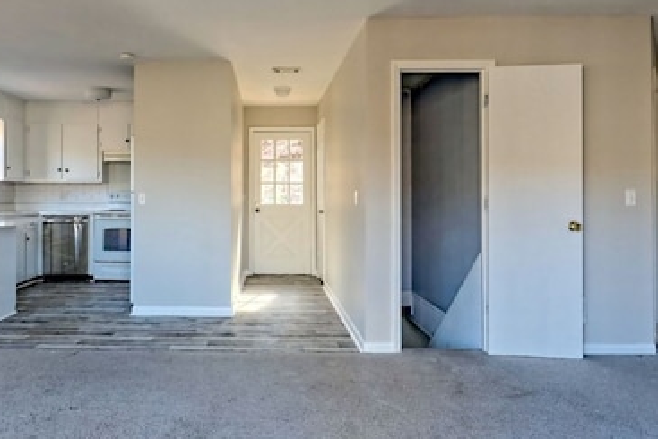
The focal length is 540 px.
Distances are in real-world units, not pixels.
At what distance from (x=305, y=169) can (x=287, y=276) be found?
1494mm

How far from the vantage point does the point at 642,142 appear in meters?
4.03

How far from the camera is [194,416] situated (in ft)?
8.88

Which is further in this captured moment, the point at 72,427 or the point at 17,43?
the point at 17,43

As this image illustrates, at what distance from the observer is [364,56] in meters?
3.86

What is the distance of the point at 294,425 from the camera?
105 inches

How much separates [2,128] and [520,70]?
18.8 ft

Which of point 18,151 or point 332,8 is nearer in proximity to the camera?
point 332,8

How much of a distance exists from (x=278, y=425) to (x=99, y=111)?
5.34 meters

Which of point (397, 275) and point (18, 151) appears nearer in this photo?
point (397, 275)

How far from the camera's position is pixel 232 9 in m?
3.46

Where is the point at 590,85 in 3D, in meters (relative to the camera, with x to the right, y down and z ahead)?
(1.81, -0.96, 3.99)

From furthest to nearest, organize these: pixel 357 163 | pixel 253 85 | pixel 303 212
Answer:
pixel 303 212 > pixel 253 85 > pixel 357 163

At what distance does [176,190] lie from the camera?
15.7 ft

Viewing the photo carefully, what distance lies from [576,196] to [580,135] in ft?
1.37

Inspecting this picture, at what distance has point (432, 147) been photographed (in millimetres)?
5316

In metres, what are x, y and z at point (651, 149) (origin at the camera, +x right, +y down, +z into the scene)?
(2.22, -0.50, 4.04)

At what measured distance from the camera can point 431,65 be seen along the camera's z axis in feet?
12.7

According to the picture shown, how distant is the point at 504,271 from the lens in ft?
12.9

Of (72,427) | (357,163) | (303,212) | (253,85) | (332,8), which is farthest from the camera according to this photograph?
(303,212)

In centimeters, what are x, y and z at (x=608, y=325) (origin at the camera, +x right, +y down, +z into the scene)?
(193, 73, 410)

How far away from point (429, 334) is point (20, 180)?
5297 millimetres

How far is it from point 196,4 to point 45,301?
3580 mm
